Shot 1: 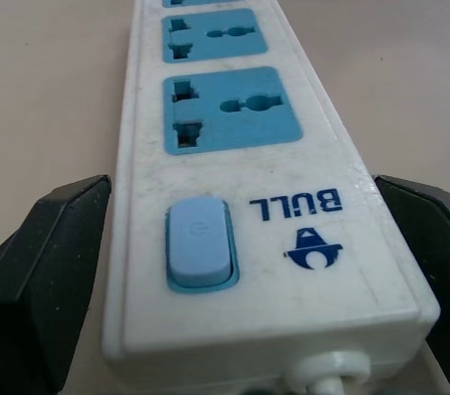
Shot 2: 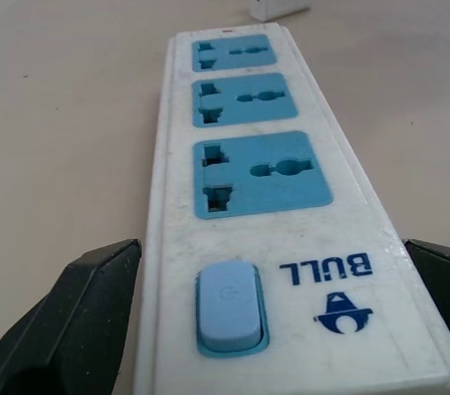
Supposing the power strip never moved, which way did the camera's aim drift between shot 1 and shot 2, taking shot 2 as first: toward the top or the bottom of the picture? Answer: the bottom
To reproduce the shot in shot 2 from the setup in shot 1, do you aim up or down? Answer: up
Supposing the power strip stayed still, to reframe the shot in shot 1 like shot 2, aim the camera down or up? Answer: up
